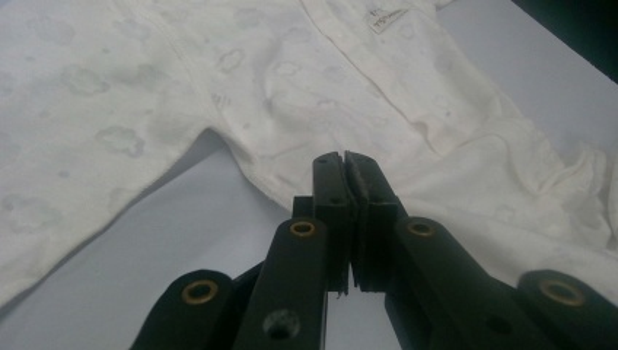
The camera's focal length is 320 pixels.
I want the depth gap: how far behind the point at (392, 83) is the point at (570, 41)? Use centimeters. 14.9 centimeters
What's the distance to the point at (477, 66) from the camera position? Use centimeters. 27.6 centimeters
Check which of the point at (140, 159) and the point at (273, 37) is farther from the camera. The point at (273, 37)
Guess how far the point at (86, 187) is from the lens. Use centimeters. 12.9 centimeters
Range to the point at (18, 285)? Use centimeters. 10.8 centimeters
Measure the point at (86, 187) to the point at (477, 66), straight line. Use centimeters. 29.8 centimeters
